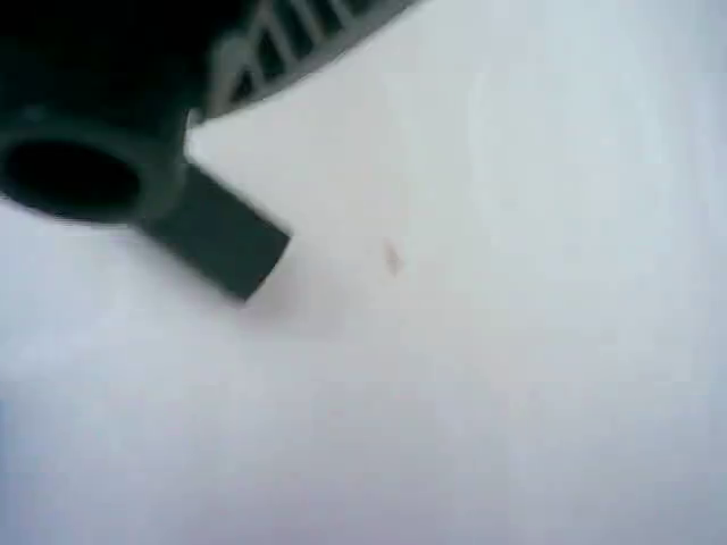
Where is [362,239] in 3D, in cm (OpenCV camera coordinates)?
(0.2, -0.8, 15.2)

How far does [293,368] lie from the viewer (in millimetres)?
145

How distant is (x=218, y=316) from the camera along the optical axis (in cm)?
13.9

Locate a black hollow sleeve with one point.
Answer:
(149, 199)

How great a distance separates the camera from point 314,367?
0.147m

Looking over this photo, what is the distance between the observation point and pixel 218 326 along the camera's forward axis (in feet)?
0.456

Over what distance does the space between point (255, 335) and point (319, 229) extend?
0.035 m

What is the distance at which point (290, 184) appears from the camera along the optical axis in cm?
14.5

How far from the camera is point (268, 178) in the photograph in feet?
0.469

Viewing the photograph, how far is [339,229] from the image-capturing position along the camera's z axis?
15.0 centimetres

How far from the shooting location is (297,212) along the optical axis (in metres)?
0.146

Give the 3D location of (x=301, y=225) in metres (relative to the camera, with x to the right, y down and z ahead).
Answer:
(-0.016, -0.011, 0.146)
